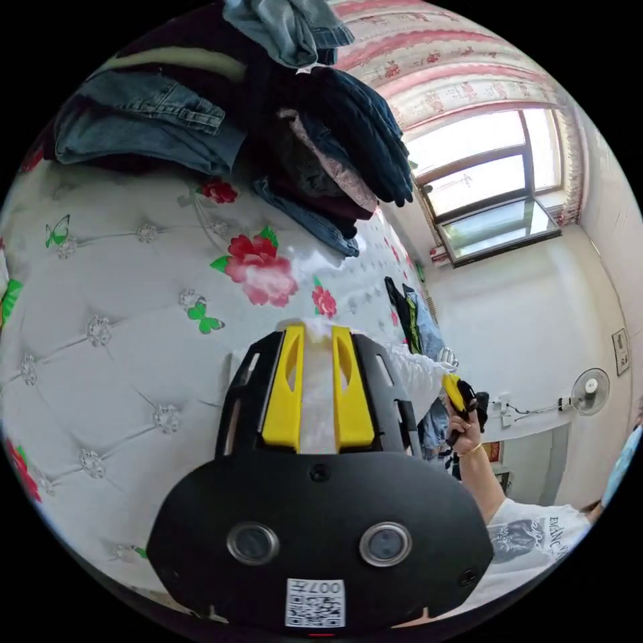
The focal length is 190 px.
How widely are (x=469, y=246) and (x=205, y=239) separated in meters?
2.833

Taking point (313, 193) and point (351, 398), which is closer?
point (351, 398)

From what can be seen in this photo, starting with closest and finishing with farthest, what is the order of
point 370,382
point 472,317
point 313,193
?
1. point 370,382
2. point 313,193
3. point 472,317

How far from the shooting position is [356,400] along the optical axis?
75mm

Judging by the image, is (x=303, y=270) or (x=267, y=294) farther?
(x=303, y=270)

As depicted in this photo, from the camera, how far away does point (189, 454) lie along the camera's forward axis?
166 millimetres

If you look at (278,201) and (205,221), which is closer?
(205,221)

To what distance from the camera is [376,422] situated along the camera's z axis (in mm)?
66

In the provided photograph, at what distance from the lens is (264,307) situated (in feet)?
1.064

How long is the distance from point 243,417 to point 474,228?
290.2 centimetres

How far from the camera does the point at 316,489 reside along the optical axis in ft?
0.136

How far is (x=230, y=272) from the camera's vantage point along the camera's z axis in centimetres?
28.6

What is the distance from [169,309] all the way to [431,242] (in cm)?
257.3

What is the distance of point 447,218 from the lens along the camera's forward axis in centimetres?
184.1

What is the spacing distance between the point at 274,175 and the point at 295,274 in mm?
237

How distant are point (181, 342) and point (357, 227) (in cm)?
89.0

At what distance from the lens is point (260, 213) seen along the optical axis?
0.368 metres

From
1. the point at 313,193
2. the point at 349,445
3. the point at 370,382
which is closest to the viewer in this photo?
the point at 349,445

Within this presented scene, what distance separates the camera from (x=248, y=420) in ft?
0.211

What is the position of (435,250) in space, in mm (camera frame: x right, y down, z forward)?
(1417, -963, 2021)

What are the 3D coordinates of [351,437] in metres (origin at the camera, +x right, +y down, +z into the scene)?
(0.010, 0.041, 0.062)

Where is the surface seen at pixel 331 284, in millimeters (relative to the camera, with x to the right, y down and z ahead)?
(23, -115, 512)

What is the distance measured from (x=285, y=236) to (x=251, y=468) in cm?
45.8
